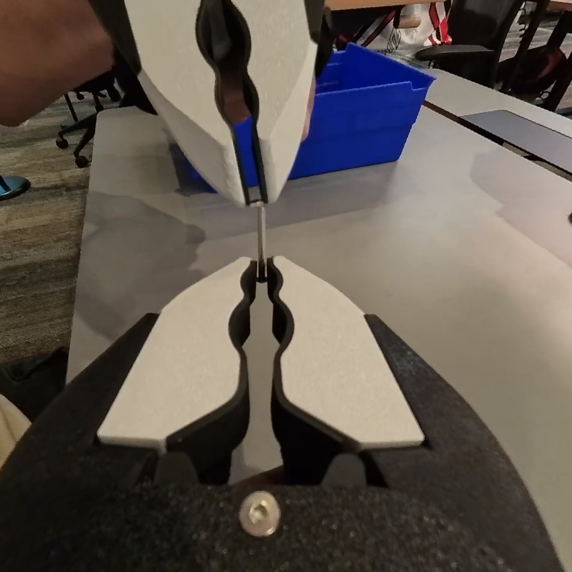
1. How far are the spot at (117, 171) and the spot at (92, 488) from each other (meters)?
0.480 m
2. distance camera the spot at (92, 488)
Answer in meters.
0.053 m
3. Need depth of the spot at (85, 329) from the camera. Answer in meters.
0.260 m
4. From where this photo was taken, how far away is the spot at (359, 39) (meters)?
1.117 m
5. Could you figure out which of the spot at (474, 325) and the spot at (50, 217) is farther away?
the spot at (50, 217)
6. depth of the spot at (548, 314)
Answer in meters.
0.286 m
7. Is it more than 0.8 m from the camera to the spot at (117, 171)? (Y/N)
N
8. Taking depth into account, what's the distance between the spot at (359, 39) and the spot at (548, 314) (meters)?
1.182 m
